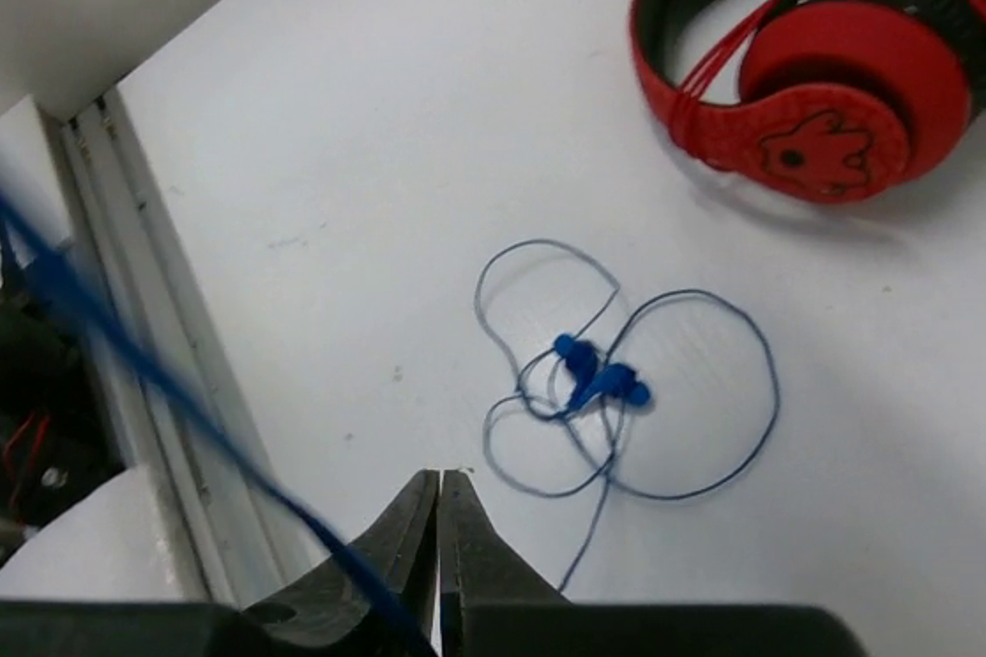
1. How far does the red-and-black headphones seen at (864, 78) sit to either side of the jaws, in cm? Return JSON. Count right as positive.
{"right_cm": 14.5}
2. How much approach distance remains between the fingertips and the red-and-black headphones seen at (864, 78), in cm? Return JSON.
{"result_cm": 16.2}
